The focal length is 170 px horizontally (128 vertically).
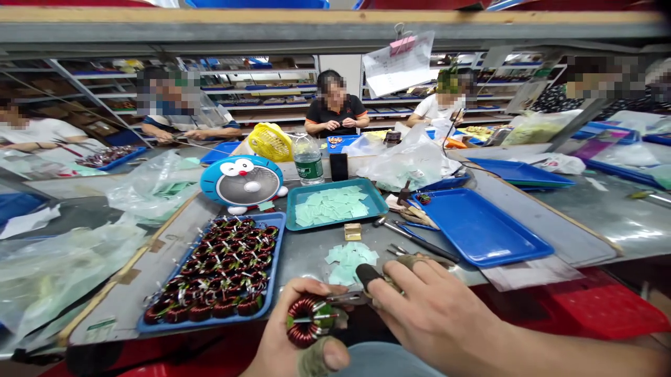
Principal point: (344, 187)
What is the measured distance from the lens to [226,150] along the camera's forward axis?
3.922 feet

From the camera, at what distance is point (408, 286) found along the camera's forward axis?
17.3 centimetres

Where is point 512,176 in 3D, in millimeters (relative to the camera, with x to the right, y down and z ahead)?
(839, -70, 828)

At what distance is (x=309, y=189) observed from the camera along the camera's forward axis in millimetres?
682

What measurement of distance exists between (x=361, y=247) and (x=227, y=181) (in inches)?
19.65

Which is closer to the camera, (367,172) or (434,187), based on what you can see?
(367,172)

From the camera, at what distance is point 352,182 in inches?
27.38

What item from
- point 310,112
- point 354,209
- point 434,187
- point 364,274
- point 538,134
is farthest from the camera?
point 310,112

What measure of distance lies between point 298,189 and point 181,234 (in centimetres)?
37.4

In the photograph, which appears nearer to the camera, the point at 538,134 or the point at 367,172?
the point at 367,172

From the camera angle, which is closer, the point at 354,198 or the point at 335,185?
the point at 354,198

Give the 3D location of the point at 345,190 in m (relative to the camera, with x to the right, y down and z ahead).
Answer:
(0.007, 0.024, 0.668)

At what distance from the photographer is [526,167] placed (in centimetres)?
81.0

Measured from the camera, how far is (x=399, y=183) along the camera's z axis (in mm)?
624

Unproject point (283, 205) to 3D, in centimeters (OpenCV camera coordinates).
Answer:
(-23.4, 9.8, 64.2)

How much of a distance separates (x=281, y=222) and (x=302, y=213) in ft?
0.25

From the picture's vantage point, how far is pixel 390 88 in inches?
13.15

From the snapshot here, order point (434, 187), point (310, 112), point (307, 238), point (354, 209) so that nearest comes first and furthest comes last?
1. point (307, 238)
2. point (354, 209)
3. point (434, 187)
4. point (310, 112)

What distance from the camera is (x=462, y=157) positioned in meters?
0.71

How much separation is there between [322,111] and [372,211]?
107.9 cm

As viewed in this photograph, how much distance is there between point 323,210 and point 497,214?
0.62m

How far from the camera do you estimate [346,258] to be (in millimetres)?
439

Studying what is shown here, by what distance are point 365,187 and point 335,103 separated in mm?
889
